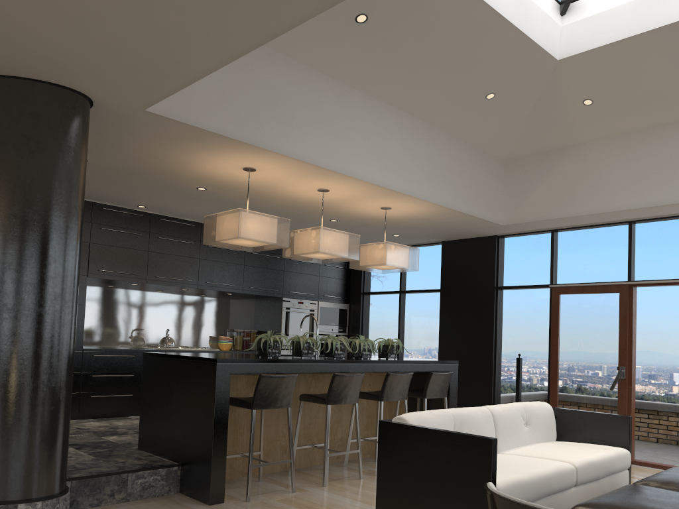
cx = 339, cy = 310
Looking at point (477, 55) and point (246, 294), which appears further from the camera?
point (246, 294)

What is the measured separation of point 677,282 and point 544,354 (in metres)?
1.73

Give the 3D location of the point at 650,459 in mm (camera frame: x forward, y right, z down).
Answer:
(6827, 3623, 1739)

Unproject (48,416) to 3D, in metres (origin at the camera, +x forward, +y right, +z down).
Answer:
(3.54, -1.76, 0.64)

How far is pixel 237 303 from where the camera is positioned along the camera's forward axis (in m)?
8.98

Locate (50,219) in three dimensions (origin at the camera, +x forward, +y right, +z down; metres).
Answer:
(3.56, -1.76, -0.56)

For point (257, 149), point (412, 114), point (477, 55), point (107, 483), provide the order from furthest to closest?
1. point (412, 114)
2. point (477, 55)
3. point (257, 149)
4. point (107, 483)

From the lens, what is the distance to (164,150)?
4789 mm

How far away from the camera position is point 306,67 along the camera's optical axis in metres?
4.97

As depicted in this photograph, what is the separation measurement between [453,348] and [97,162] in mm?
5147

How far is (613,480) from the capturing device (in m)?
4.24

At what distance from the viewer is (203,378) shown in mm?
4420

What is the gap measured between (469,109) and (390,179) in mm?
1184

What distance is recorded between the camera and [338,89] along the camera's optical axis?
17.2 ft

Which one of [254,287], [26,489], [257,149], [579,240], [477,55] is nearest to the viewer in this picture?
[26,489]

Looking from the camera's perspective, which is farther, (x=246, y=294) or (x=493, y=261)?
(x=246, y=294)

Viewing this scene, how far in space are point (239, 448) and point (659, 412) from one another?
6.01 meters

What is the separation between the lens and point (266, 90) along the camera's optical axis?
15.3 ft

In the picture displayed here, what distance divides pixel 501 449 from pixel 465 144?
148 inches

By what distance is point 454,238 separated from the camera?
325 inches

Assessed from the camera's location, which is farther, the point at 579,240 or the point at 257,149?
the point at 579,240

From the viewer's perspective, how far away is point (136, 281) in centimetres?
713

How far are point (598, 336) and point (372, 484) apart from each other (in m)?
3.45
